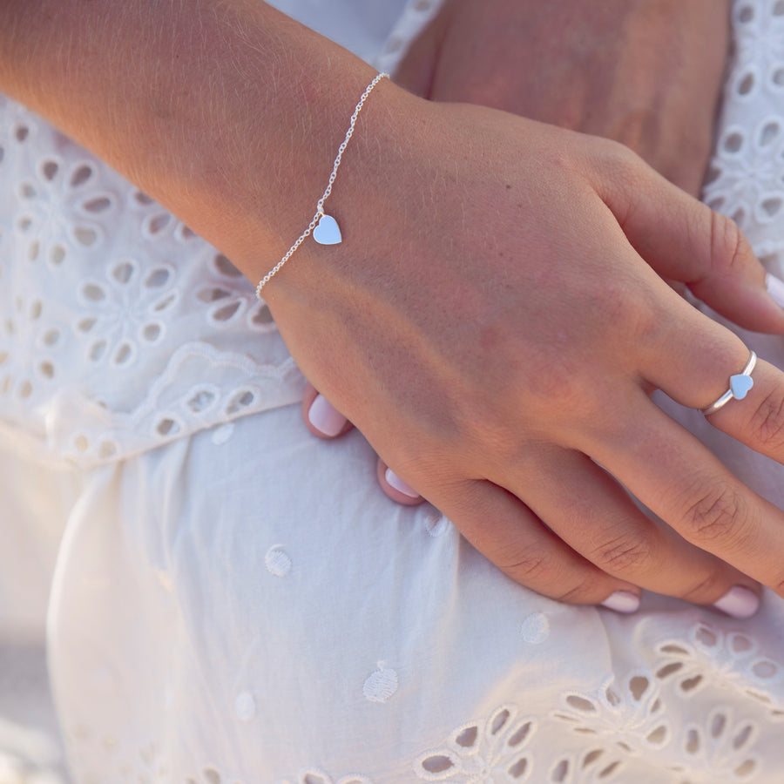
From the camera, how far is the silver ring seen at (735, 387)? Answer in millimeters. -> 242 millimeters
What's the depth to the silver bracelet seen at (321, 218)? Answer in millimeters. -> 253 millimeters
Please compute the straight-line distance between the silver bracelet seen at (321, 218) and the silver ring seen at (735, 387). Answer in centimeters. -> 10 centimeters
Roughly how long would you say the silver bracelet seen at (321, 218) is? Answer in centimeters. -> 6 centimeters
